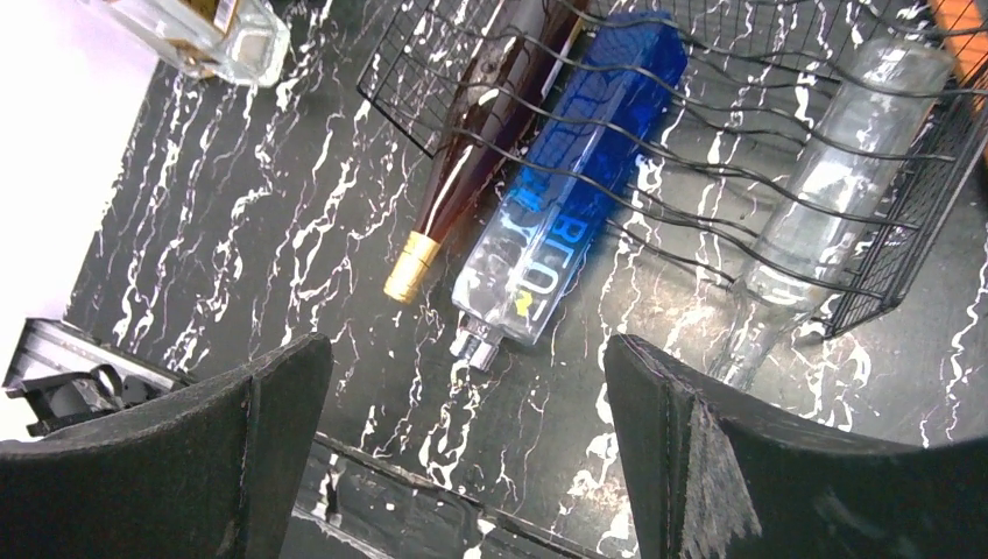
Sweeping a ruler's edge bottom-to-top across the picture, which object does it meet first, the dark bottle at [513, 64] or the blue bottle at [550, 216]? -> The blue bottle.
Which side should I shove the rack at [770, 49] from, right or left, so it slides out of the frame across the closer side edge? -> Left.
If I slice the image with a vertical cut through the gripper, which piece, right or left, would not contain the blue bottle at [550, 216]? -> Left.
